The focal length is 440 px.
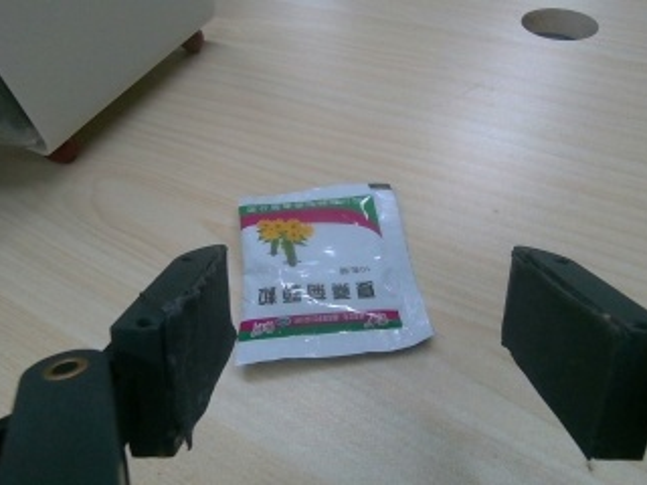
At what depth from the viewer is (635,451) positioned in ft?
0.23

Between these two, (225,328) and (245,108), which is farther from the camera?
(245,108)

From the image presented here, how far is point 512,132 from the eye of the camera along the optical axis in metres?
0.23

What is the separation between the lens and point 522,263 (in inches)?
3.56

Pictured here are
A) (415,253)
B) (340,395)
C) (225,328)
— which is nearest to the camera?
(225,328)

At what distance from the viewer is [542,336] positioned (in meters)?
0.08

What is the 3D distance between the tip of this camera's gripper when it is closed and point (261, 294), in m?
0.06

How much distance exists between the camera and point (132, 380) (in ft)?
0.22

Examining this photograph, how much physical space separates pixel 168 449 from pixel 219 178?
0.16 m

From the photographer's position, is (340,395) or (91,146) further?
(91,146)

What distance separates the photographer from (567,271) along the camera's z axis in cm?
8.3

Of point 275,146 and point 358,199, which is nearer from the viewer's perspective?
point 358,199

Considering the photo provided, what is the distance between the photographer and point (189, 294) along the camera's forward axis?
0.08m

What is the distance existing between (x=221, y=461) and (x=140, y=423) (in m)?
0.08

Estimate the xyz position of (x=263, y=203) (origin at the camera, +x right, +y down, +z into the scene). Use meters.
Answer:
(-0.026, -0.017, 0.193)

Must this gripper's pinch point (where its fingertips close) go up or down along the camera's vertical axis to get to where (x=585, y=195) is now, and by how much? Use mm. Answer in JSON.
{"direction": "up", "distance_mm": 28}

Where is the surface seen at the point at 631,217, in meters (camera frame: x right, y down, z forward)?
(0.133, -0.011, 0.187)

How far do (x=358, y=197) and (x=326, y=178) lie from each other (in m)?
0.03

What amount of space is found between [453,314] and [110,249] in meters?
0.15

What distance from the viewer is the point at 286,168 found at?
0.717 ft

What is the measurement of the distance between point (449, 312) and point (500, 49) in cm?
20.1

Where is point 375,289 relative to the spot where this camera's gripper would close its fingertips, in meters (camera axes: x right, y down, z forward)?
(0.010, 0.011, 0.052)

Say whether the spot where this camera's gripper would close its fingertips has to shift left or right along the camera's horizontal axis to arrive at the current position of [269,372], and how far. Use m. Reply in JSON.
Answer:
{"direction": "left", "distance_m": 0.028}

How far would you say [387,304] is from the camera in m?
0.16

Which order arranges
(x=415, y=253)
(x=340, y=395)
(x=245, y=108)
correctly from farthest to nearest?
(x=245, y=108), (x=415, y=253), (x=340, y=395)

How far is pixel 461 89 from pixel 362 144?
0.248 ft

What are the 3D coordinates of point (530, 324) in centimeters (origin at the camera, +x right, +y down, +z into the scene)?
(4.2, 1.6, 8.8)
